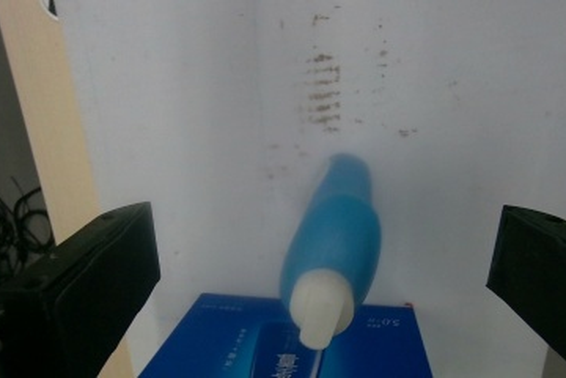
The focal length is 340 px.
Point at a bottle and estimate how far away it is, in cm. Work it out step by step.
Location: (330, 263)
Edge pixels: (296, 235), (374, 272)
Size in pixels = √((374 - 296)² + (272 - 235)²) = 86 px
Real size ≈ 5.0 cm
Depth = focal length × real size / size in pixels = 340 × 5.0 / 86 = 19.8 cm
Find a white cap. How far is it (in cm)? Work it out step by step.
Location: (321, 298)
Edge pixels: (321, 270), (321, 348)
Size in pixels = 348 - 270 = 78 px
Real size ≈ 3.8 cm
Depth = focal length × real size / size in pixels = 340 × 3.8 / 78 = 16.6 cm
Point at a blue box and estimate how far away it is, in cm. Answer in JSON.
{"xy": [233, 340], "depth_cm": 32.9}
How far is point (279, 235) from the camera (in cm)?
37.1
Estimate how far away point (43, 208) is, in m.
1.265
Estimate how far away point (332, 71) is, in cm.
31.5
